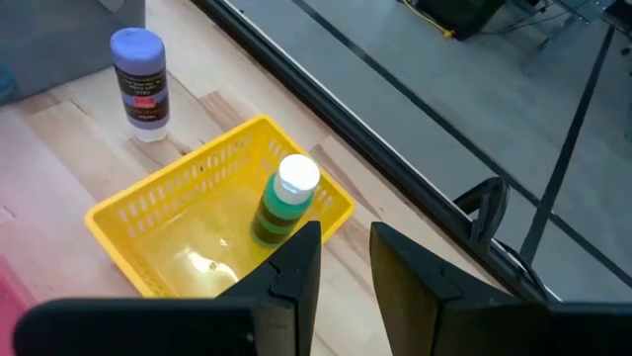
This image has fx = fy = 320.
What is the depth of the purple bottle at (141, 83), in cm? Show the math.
True size ≈ 3.4 cm
Edge pixels: (120, 88), (166, 79)
Size in pixels = √((166 − 120)² + (88 − 79)²) = 47 px
Distance = focal length × true size / size in pixels = 320 × 3.4 / 47 = 23.1 cm
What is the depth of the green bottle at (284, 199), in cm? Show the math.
True size ≈ 3.1 cm
Edge pixels: (265, 187), (303, 212)
Size in pixels = √((303 − 265)² + (212 − 187)²) = 45 px
Distance = focal length × true size / size in pixels = 320 × 3.1 / 45 = 22.0 cm
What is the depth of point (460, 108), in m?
2.035
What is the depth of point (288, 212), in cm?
22.0
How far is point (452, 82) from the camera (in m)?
2.164
